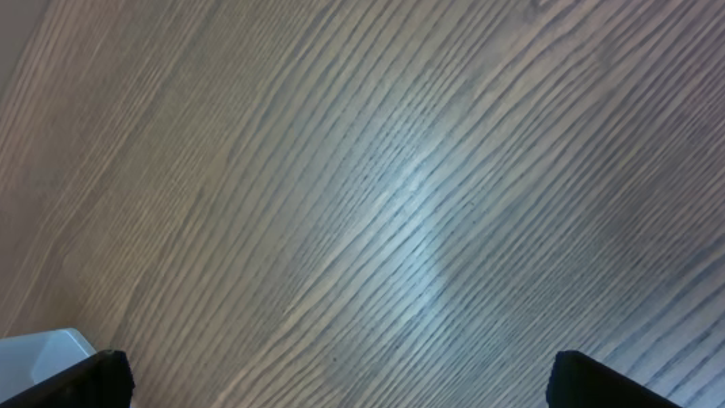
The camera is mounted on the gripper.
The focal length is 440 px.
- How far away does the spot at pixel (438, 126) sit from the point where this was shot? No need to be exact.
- 12 in
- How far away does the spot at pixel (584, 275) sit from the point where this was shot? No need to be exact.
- 11 in
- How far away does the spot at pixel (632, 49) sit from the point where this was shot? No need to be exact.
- 10 in
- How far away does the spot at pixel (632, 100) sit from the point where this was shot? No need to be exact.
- 10 in
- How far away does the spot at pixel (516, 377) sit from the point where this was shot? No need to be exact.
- 11 in
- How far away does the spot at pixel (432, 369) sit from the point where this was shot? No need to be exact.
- 12 in
